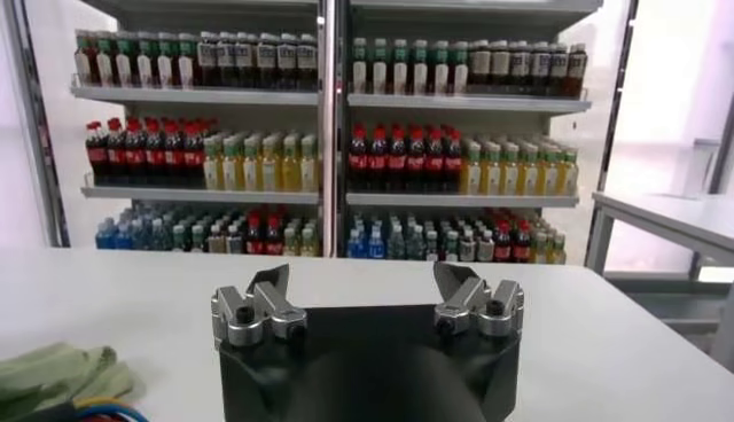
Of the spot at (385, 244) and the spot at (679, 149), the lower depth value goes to the spot at (385, 244).
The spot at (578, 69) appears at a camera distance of 4.4 ft.
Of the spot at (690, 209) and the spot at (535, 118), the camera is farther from the spot at (535, 118).
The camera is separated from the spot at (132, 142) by 4.5 ft.
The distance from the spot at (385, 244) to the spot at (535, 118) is 2.9 ft.
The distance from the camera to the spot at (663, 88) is 6.3 ft.
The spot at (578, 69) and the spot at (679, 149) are 3.7 ft apart.
